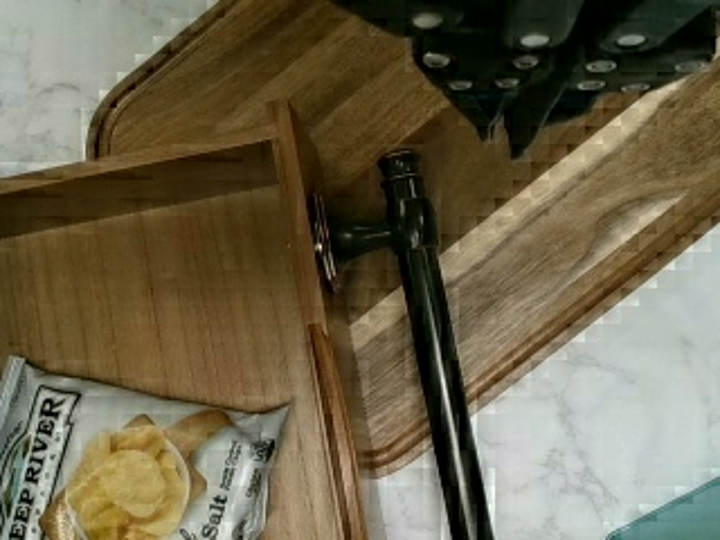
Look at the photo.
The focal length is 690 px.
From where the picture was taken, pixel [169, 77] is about 0.474 m away.
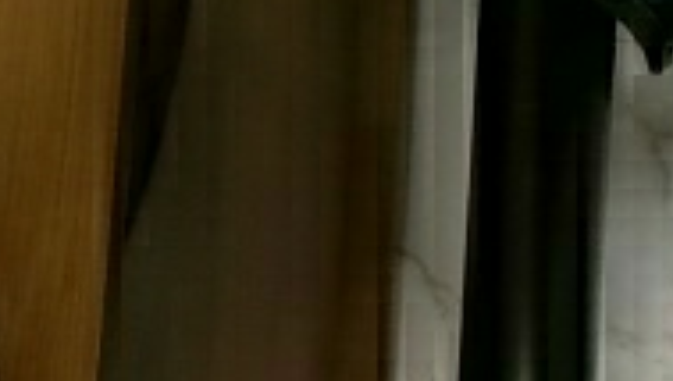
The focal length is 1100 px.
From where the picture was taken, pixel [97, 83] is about 0.124 m away.
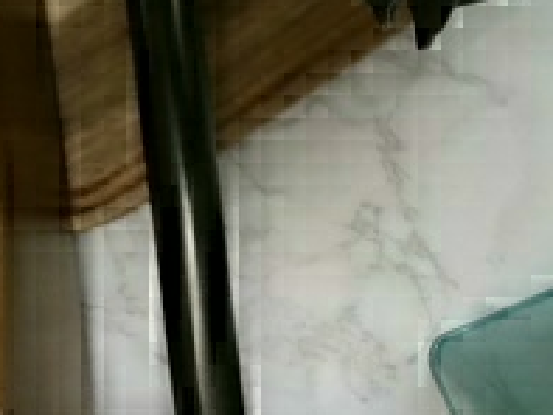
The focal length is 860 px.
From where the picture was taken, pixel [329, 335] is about 0.341 m away.
